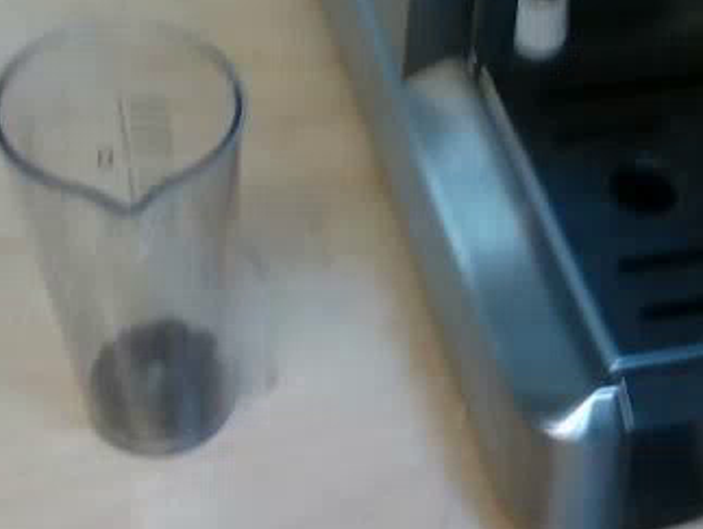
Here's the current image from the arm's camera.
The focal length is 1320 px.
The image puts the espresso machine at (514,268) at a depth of 327 mm.
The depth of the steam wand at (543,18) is 334 mm.
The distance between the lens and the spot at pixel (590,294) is 320 mm.
